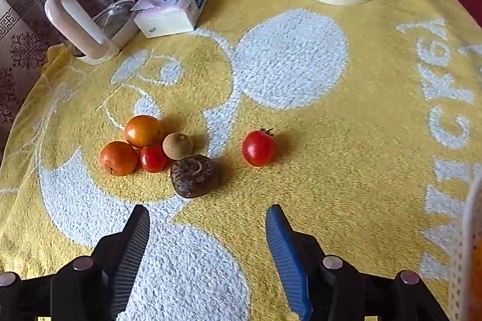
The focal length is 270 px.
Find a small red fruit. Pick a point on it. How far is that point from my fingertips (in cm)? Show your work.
Where the fingertips would meet: pixel (207, 218), depth ≈ 12.9 cm
Small red fruit: pixel (153, 159), depth ≈ 26.3 cm
Forward = object depth - fingertip depth = 26.3 - 12.9 = 13.4 cm
Right of the fingertips ≈ -5.2 cm
Down from the fingertips ≈ -2.1 cm
Distance = sqrt(forward^2 + right^2 + down^2) = sqrt(13.4^2 + (-5.2)^2 + (-2.1)^2) = 14.5 cm
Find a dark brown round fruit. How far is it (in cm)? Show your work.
Pixel: (194, 175)
Opposite edges: (172, 183), (217, 168)
Apparent size = sqrt((217 - 172)^2 + (183 - 168)^2) = 47 px
Real size ≈ 4.1 cm
Depth = focal length * real size / apparent size = 270 * 4.1 / 47 = 23.6 cm
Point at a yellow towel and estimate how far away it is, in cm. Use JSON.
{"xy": [383, 100], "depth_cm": 21.1}
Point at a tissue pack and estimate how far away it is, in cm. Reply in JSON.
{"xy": [172, 8], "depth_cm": 35.2}
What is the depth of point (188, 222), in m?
0.234
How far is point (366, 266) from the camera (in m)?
0.156
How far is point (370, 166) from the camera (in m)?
0.191
